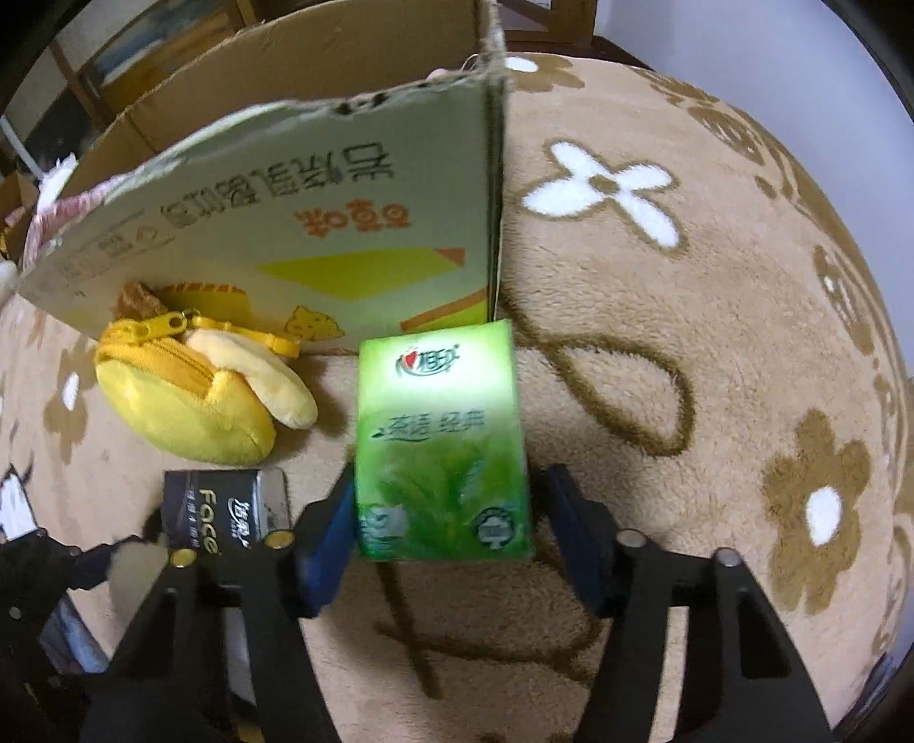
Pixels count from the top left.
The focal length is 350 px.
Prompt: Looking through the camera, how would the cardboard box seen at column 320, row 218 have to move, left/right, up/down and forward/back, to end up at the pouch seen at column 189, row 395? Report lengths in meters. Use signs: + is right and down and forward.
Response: (-0.049, 0.038, 0.017)

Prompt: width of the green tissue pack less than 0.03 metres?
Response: No

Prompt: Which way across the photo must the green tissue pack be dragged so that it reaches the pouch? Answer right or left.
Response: left

